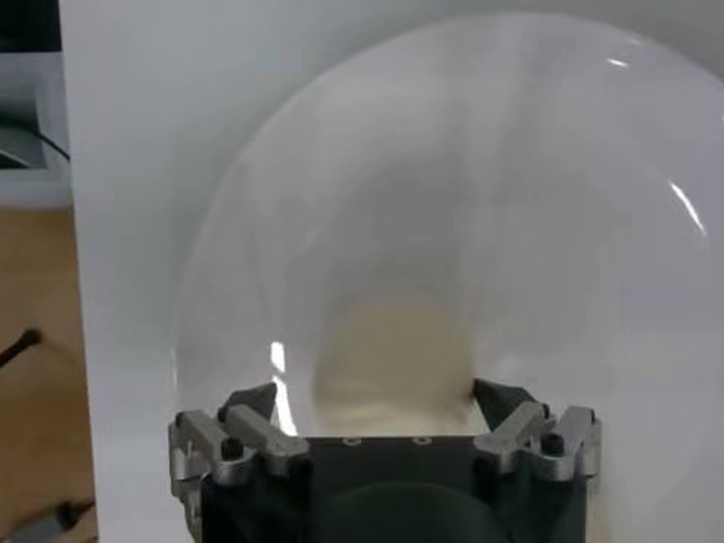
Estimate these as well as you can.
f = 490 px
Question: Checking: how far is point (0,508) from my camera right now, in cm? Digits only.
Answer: 99.1

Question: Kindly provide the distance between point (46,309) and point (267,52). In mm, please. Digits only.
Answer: 942

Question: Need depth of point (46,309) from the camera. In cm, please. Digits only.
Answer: 95.1

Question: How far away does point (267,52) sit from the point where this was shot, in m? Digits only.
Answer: 0.235

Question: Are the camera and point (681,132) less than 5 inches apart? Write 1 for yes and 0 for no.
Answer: 0

